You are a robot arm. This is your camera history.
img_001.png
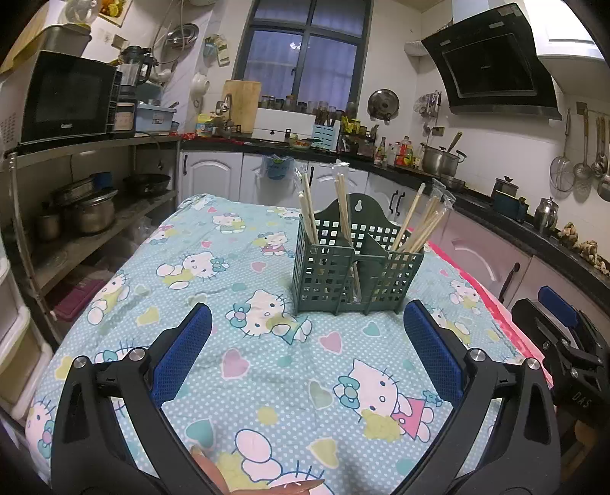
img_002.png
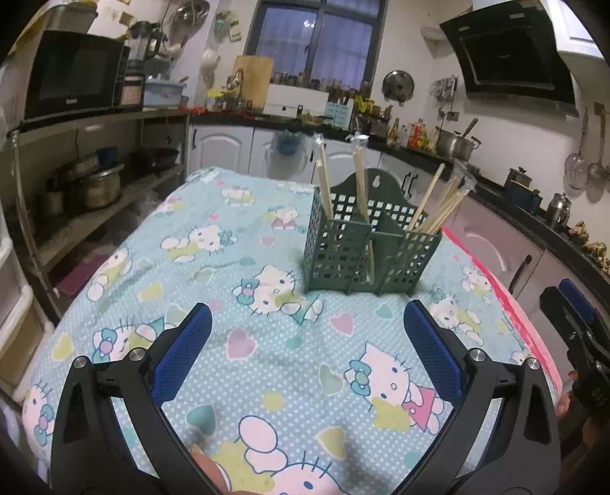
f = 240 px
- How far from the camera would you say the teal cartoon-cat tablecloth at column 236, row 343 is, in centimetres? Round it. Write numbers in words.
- twenty-one centimetres
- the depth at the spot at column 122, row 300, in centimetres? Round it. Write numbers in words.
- twenty-one centimetres
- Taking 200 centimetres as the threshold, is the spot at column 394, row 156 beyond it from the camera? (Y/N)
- N
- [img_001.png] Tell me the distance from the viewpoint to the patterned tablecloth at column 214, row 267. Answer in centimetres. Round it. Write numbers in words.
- thirty-eight centimetres
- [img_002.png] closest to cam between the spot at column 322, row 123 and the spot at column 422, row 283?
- the spot at column 422, row 283
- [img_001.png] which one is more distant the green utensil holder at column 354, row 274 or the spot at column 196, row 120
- the spot at column 196, row 120
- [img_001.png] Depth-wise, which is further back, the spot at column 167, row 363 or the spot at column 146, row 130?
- the spot at column 146, row 130
